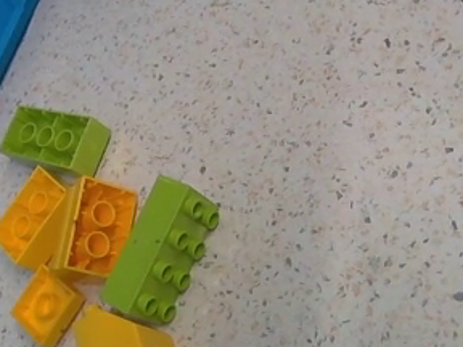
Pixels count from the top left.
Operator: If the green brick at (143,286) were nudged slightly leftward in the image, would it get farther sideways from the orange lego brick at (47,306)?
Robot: no
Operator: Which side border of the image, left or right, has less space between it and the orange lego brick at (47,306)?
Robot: left
